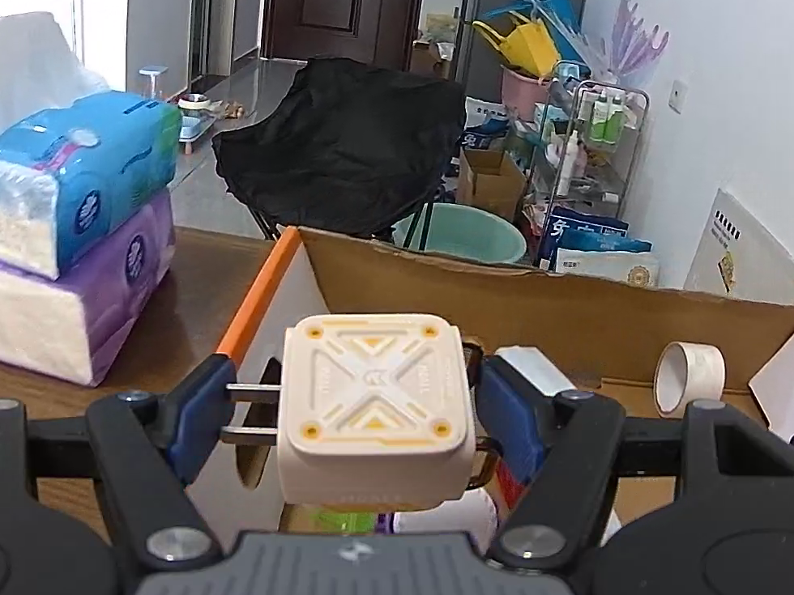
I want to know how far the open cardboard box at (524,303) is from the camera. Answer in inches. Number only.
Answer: 12.8
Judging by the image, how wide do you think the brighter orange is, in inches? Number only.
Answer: brighter orange not visible
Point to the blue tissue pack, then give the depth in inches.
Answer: (54,177), 9.7 inches
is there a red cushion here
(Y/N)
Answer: N
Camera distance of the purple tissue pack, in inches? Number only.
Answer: 10.5
